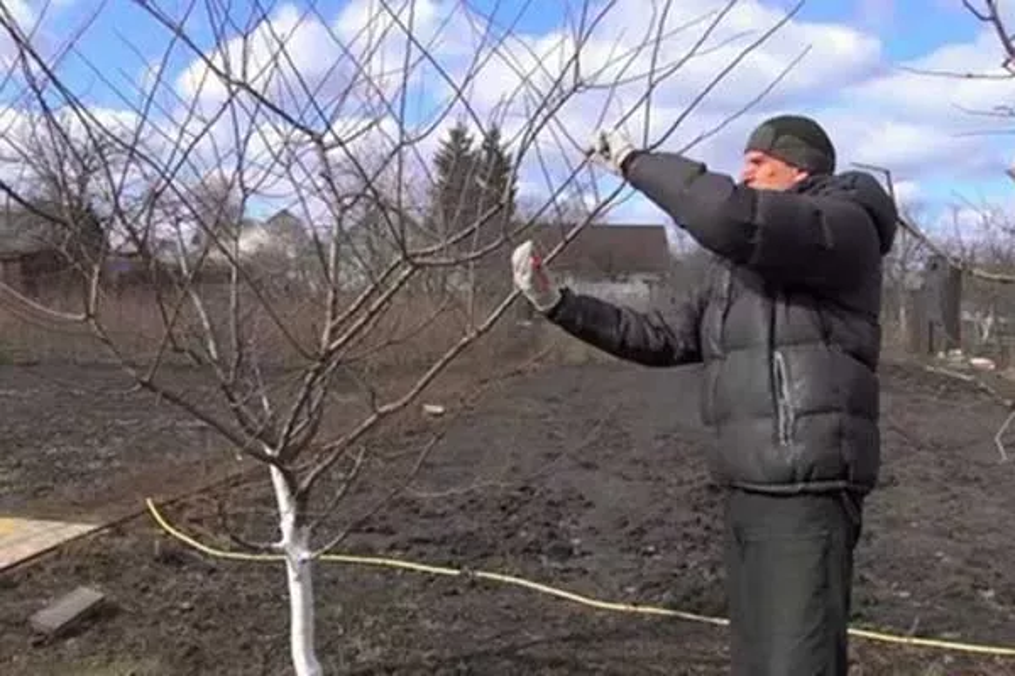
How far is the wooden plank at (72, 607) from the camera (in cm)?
459.0
